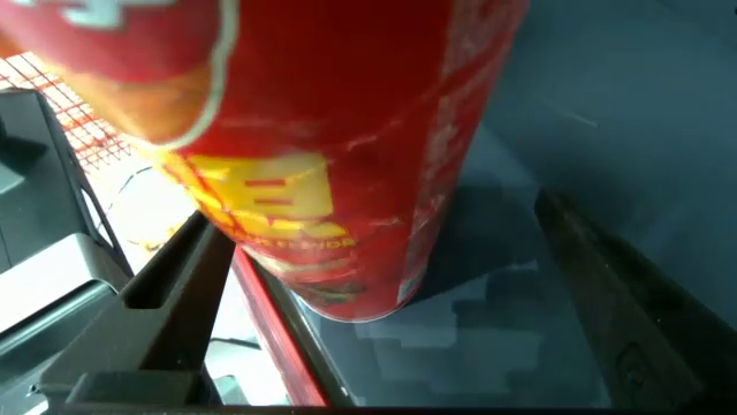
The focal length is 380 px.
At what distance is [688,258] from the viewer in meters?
0.18

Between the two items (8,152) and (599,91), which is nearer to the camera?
(599,91)

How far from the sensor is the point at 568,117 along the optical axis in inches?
8.57

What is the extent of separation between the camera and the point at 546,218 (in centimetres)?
11.3

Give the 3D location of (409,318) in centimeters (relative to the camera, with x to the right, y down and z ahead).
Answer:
(1.9, 5.1, 17.1)

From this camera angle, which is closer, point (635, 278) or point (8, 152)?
point (635, 278)

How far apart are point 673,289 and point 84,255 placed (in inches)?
15.03

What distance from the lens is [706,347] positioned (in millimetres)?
66

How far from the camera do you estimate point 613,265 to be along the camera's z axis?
8.4 cm

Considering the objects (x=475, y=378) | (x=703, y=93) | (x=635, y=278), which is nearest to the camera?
(x=635, y=278)

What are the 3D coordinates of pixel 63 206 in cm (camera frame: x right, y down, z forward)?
(-27.3, -0.1, 33.3)

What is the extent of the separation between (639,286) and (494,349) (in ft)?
0.32

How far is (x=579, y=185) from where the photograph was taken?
0.650 feet

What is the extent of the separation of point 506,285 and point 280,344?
0.11 metres

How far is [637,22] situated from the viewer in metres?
0.24

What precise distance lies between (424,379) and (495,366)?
3.2cm

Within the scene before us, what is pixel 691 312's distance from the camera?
7.2 cm

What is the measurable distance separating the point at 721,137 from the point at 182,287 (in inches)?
10.74

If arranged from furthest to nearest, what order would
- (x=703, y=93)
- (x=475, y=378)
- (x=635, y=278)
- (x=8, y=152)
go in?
1. (x=8, y=152)
2. (x=703, y=93)
3. (x=475, y=378)
4. (x=635, y=278)

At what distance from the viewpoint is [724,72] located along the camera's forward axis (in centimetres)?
21.6

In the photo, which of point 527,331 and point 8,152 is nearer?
point 527,331

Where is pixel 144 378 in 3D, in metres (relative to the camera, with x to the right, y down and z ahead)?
(-0.037, 0.028, 0.061)

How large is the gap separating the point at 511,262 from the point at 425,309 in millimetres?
48
